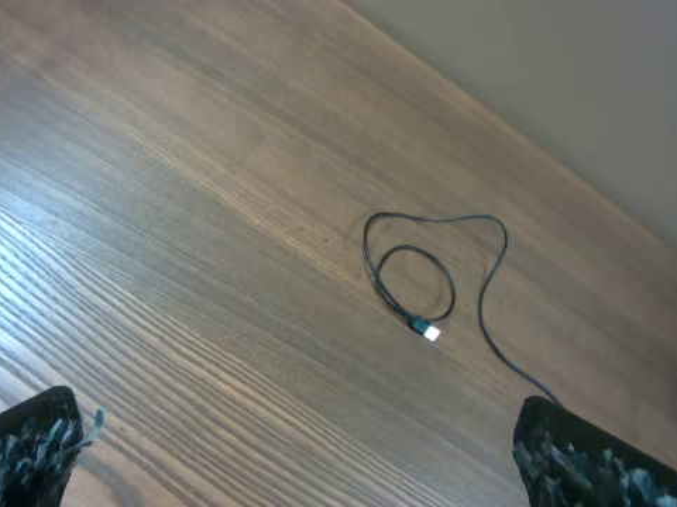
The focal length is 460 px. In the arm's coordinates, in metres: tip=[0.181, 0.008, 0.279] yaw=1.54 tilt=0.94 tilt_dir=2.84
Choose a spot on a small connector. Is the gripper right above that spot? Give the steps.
Small connector: at (421, 326)
Spot straight below the gripper: (166, 449)
Offset right in the image ≈ 0.240 m
Offset up in the image ≈ 0.122 m
Image right, in the arm's axes = (cos(yaw), sin(yaw)) = (cos(1.54), sin(1.54)) = (0.031, 1.000)
Image up, in the arm's axes = (-sin(yaw), cos(yaw)) = (-1.000, 0.031)
Move = offset right * image right + offset up * image up = 0.240 * (0.031, 1.000) + 0.122 * (-1.000, 0.031) = (-0.115, 0.244) m
Target = tip + move = (0.181, 0.008) + (-0.115, 0.244) = (0.066, 0.252) m
Distance to move = sqrt((-0.115)^2 + 0.244^2) = 0.270 m
Lined up (within 0.02 m)? 0.270 >= 0.02, so no
